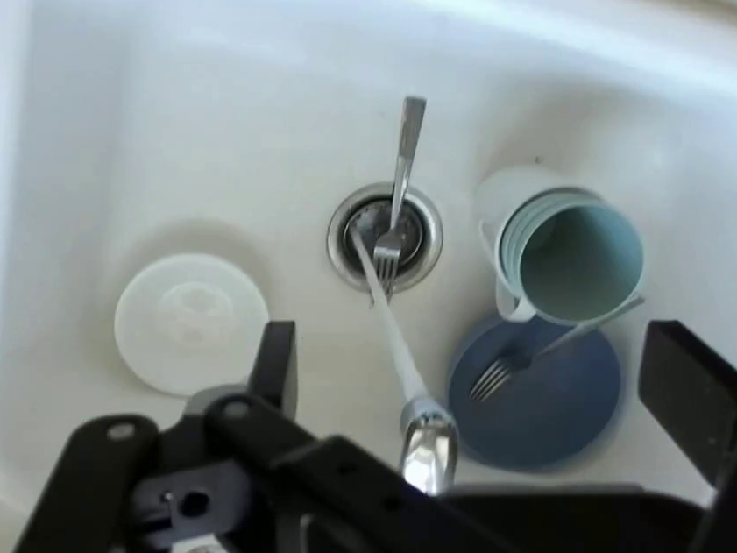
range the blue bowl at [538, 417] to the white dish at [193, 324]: 363 mm
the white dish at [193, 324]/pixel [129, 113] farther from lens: the white dish at [193, 324]
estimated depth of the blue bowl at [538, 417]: 673 mm
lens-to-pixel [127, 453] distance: 101 mm
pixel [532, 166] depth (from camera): 578 mm
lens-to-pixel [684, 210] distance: 584 mm
